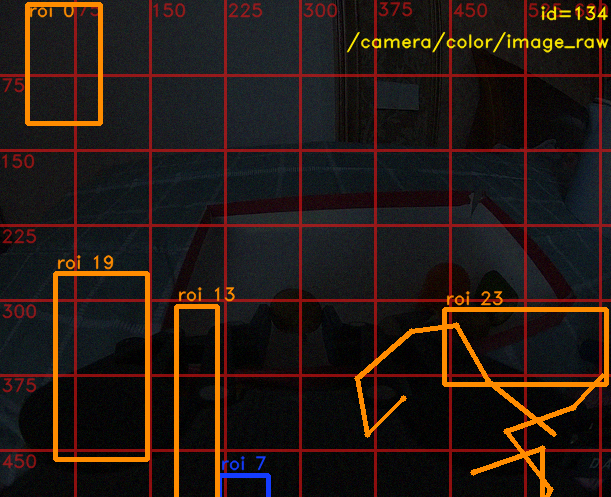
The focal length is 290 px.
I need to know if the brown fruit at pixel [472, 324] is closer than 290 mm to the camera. yes
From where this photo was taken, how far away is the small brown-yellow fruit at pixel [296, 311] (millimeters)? about 140 mm
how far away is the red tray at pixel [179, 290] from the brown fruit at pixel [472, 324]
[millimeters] about 197 mm
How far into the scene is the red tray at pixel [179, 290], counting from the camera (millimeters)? about 182 mm
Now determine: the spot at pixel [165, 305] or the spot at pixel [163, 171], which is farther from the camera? the spot at pixel [163, 171]
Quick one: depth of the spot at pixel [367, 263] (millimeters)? about 238 mm
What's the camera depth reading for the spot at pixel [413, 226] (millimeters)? about 282 mm
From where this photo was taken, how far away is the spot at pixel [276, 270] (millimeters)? about 235 mm
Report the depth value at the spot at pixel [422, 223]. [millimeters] about 285 mm
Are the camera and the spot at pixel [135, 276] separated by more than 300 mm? no
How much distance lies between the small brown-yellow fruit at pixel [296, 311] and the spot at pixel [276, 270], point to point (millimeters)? about 97 mm
